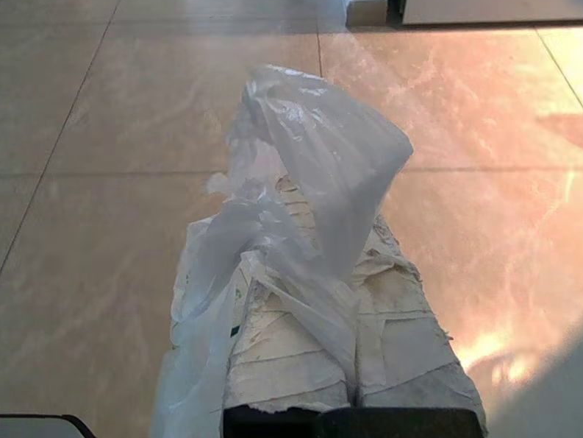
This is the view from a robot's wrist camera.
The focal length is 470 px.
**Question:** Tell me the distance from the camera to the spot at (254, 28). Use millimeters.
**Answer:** 1340

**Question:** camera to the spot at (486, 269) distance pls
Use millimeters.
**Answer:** 845

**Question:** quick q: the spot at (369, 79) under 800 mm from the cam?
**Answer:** No.

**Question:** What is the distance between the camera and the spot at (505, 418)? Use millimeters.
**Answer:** 691

